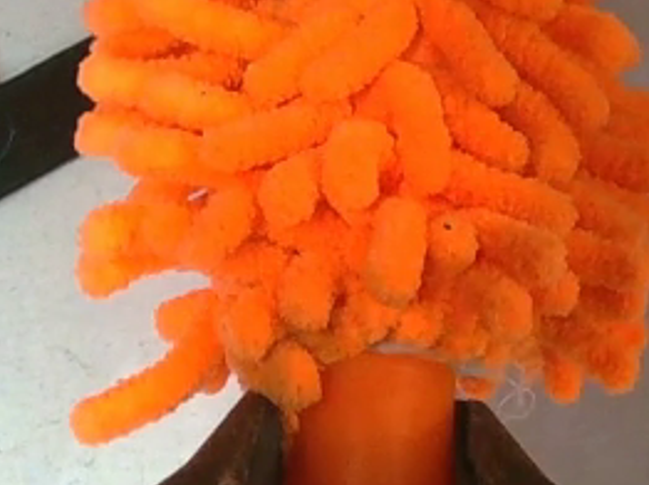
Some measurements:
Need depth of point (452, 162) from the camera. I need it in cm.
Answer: 13.4 centimeters, roughly.
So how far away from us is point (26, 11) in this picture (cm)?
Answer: Roughly 22.9 centimeters from the viewpoint.
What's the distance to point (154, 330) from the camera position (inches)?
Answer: Point (154, 330) sits about 8.8 inches away.
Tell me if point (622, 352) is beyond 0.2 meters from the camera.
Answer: no
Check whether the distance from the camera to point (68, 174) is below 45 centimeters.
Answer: yes
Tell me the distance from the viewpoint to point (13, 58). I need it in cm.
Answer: 22.7 centimeters from the camera.
